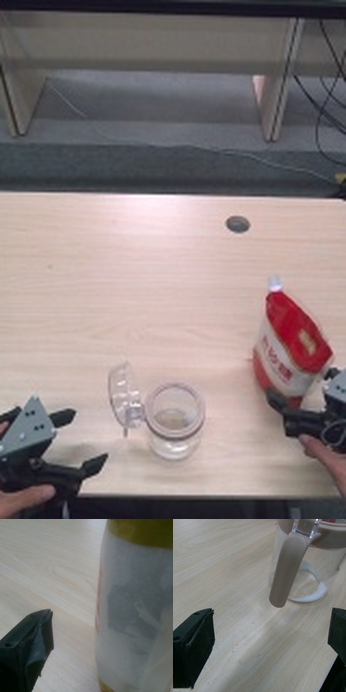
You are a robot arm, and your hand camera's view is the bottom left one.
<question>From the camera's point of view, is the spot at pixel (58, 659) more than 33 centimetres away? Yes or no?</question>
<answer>no</answer>
